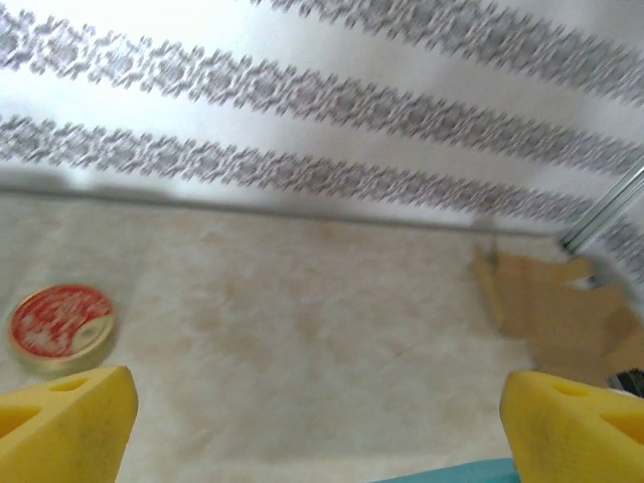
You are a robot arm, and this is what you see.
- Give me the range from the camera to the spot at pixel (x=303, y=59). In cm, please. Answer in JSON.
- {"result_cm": 52.1}
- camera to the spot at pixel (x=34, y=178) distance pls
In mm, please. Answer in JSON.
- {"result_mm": 568}
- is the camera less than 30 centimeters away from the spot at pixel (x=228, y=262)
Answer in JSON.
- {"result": false}
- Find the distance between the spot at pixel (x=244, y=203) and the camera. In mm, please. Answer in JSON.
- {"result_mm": 673}
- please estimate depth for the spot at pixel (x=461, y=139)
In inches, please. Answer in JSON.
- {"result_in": 25.9}
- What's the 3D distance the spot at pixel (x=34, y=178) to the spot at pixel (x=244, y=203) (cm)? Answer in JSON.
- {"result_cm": 30.6}
